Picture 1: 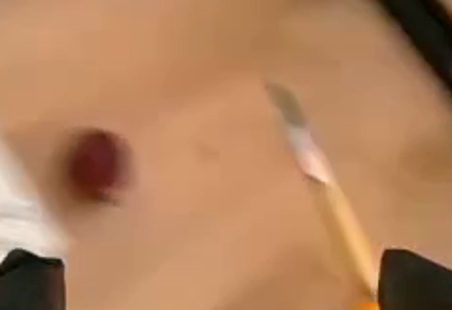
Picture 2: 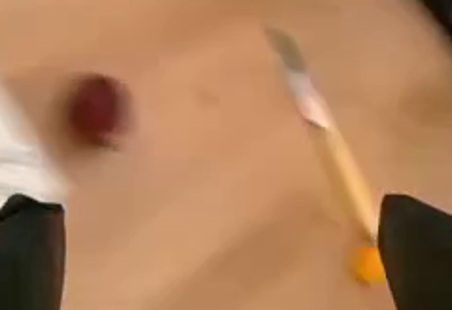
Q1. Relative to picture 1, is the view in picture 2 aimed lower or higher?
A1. lower

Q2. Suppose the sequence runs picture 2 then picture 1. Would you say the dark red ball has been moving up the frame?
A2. no

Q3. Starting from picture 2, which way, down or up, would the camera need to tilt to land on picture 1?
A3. up

